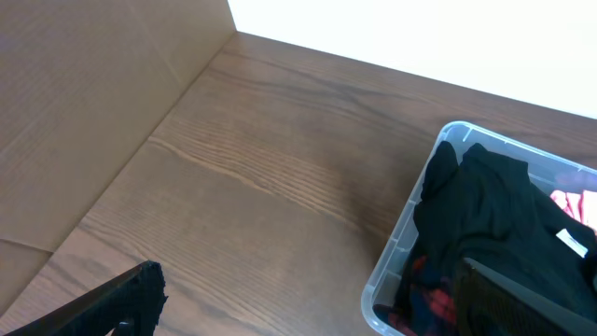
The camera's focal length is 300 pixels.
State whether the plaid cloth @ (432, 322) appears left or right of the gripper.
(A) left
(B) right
(B)
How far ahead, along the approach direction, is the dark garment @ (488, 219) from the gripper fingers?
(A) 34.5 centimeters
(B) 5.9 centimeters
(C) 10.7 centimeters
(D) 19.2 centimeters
(D)
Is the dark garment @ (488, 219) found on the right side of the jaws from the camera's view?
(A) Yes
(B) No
(A)
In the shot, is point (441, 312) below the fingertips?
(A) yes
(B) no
(A)
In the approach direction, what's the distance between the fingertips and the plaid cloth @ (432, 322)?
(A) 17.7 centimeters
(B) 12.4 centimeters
(B)
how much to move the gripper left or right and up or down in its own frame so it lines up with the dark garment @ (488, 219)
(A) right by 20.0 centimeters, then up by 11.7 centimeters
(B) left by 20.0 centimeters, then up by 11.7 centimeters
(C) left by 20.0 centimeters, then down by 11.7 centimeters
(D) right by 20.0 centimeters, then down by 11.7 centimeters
(D)
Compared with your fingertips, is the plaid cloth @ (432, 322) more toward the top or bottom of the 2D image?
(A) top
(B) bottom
(B)
